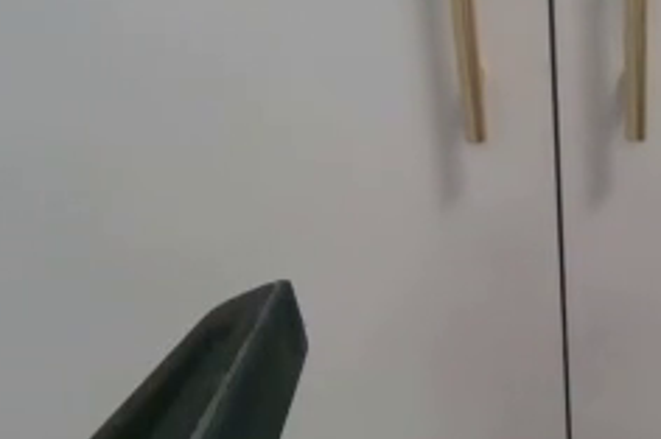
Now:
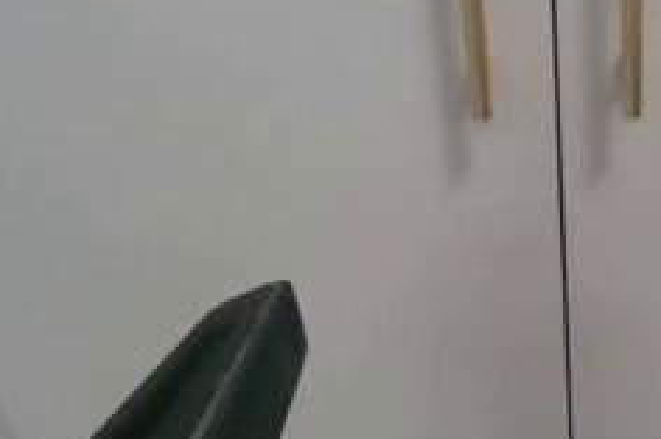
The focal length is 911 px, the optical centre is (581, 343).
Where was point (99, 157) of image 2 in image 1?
[72, 178]
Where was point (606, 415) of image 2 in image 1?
out of view
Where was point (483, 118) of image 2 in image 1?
[476, 140]
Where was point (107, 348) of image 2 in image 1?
[85, 375]
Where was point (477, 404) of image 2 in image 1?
[473, 432]
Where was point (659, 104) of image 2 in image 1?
out of view
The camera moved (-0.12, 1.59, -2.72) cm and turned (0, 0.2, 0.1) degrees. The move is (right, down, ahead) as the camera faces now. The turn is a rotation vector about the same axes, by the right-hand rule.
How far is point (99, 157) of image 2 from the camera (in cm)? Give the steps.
Match in image 1: (72, 178)
Lens distortion: small
With the camera's turn undone = (72, 178) rotated by (0, -0.2, -0.1) degrees = (68, 179)
Shift in x = 68 - 99 = -31 px
Pixels from centre = 68 - 581 = -513 px
Depth = (focal length * move right - pixels from centre * move ahead) / shift = (911 * (-0.12) - (-513) * (-2.72)) / (-31) = (-109.32 - 1395.36) / (-31) = -1504.68 / (-31) = 48.5 cm
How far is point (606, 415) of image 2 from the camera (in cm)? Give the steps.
Match in image 1: out of view, so can't triangulate
Depth by eye ~ 60.8 cm
